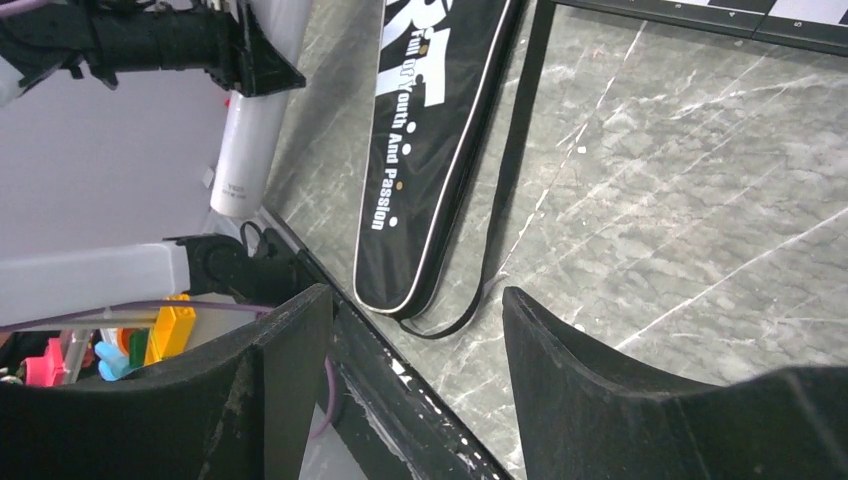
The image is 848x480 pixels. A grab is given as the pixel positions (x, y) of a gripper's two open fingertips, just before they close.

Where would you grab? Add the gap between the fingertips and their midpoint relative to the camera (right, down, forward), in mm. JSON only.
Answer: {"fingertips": [[456, 311], [472, 334]], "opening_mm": 27, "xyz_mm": [30, 78, 396]}

